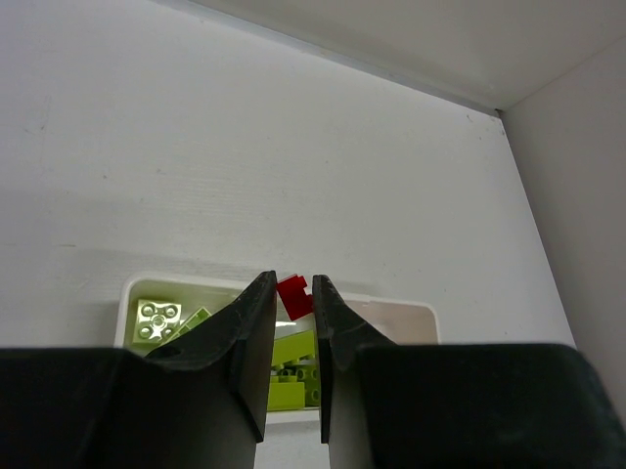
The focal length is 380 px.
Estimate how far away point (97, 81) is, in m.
0.339
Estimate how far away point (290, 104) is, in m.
0.453
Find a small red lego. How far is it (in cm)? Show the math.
Location: (290, 293)
Endpoints: (287, 277), (304, 316)
Span in pixels = sqrt((304 - 287)^2 + (316 - 277)^2) = 43 px
Actual span ≈ 1.6 cm
Depth = focal length * actual span / span in pixels = 380 * 1.6 / 43 = 14.1 cm
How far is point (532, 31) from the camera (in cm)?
57.2
